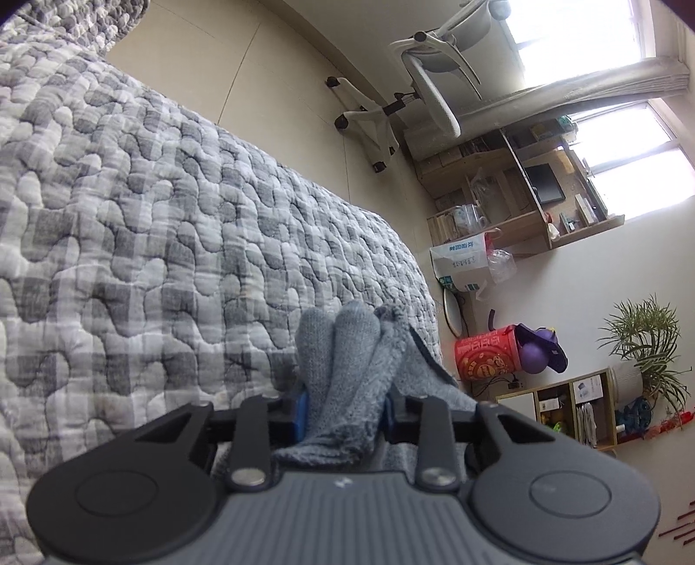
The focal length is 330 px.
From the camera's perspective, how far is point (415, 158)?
6.554ft

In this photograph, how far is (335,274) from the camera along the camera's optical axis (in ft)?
0.809

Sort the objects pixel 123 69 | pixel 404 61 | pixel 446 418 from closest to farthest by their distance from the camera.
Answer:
1. pixel 446 418
2. pixel 123 69
3. pixel 404 61

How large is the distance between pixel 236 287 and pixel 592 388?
5.222 feet

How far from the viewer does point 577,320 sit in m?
1.416

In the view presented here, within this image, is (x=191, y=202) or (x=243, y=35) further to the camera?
(x=243, y=35)

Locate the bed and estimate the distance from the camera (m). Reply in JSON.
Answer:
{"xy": [152, 217], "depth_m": 0.135}

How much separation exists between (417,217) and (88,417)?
72.86 inches

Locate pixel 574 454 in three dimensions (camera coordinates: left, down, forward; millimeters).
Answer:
(-56, 36, 57)

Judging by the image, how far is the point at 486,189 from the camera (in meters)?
1.975

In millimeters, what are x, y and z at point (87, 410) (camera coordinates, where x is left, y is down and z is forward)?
(92, 37, 86)

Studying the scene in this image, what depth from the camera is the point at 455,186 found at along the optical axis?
2.068 meters

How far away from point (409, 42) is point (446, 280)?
4.044 ft

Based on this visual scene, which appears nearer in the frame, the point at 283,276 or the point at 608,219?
the point at 283,276

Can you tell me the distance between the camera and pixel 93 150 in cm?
11.2

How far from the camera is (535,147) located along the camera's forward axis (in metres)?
1.849

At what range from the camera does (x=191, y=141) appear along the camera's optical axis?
17.2cm

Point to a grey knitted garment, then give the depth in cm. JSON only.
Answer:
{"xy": [348, 370], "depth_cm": 12.3}

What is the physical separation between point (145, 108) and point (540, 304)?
6.326 ft
